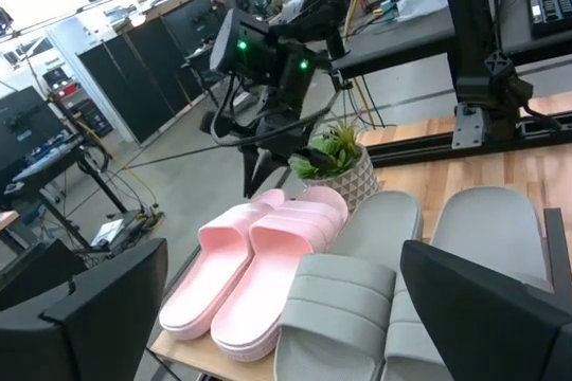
1. What's the approach-axis offset to the pink slide at <296, 232> from the fingertips?
Options: 186 millimeters | 304 millimeters
304 millimeters
2. The gripper needs to line up with the pink slide at <296, 232>; what side-to-side move does that take?
Options: left: 41 millimeters | right: 41 millimeters
right: 41 millimeters
3. How far apart sideways are the gripper tips and the grey slide at <488, 225>, and in what direction?
Options: right: 200 millimeters | left: 200 millimeters
right: 200 millimeters
4. Looking down the gripper's axis, how far ahead of the tips is the grey slide at <488, 225>?
Options: 183 millimeters | 91 millimeters | 22 millimeters | 45 millimeters
183 millimeters
